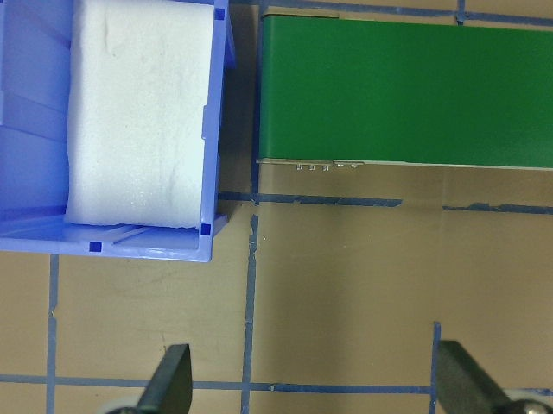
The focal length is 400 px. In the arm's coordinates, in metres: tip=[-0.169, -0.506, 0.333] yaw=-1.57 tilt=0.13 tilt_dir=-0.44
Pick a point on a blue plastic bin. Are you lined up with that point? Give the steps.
Blue plastic bin: at (35, 40)
Spot straight below the gripper: (276, 256)
Gap right in the picture ≈ -0.233 m
Gap up in the picture ≈ 0.227 m
Picture right, in the arm's axes = (cos(yaw), sin(yaw)) = (cos(-1.57), sin(-1.57)) = (0.001, -1.000)
Picture up, in the arm's axes = (-sin(yaw), cos(yaw)) = (1.000, 0.001)
Move = gap right × picture right + gap up × picture up = -0.233 × (0.001, -1.000) + 0.227 × (1.000, 0.001) = (0.227, 0.233) m
Goal = tip + move = (-0.169, -0.506) + (0.227, 0.233) = (0.058, -0.273) m
Length of the move = √(0.227² + 0.233²) = 0.325 m
Lined up (within 0.02 m)? 0.325 ≥ 0.02, so no
